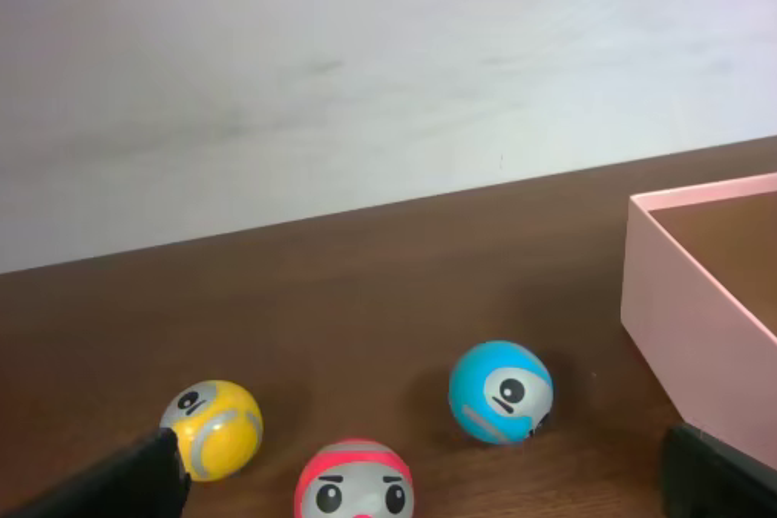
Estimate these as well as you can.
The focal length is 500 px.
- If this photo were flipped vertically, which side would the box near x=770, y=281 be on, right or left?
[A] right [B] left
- A
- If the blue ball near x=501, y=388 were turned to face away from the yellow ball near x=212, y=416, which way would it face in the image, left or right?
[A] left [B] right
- B
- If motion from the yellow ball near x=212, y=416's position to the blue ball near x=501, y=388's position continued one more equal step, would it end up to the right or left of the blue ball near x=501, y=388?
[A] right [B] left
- A
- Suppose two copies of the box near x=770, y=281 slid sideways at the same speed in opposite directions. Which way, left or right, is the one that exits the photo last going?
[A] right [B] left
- B
